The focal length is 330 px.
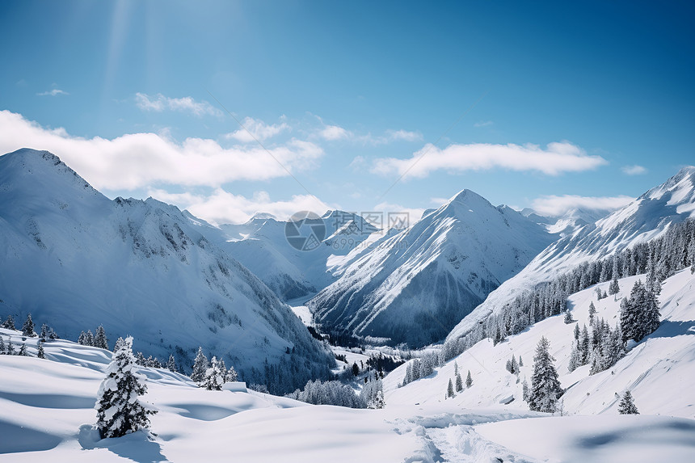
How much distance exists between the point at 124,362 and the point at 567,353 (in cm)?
8069

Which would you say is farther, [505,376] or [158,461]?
[505,376]

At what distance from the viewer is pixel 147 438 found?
18969 mm

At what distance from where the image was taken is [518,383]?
219ft

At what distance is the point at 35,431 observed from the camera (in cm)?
1633

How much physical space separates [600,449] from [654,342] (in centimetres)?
5062

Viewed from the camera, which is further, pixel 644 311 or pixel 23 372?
pixel 644 311

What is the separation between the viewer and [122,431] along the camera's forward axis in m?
19.3

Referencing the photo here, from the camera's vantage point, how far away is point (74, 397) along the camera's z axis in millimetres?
23328

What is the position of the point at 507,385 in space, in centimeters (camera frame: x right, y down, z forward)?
(3359, 3215, 6950)

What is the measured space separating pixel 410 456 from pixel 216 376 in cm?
4567

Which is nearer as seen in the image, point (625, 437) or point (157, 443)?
point (625, 437)

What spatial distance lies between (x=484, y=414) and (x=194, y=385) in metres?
59.0

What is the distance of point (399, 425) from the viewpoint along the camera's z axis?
19141 mm

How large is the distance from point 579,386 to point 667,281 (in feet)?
150

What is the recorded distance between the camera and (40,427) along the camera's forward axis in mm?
16797

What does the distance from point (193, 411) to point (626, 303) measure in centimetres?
6637

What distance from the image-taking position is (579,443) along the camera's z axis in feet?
47.9

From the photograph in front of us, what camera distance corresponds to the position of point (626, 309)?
182 feet

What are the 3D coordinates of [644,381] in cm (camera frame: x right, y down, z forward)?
(3725, 1885, 4162)

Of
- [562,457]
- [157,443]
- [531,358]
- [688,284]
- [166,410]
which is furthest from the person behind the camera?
[531,358]

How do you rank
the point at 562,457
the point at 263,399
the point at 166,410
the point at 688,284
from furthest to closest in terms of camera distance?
the point at 688,284 → the point at 263,399 → the point at 166,410 → the point at 562,457

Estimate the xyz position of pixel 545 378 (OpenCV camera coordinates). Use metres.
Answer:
(26.08, 19.42, 43.81)
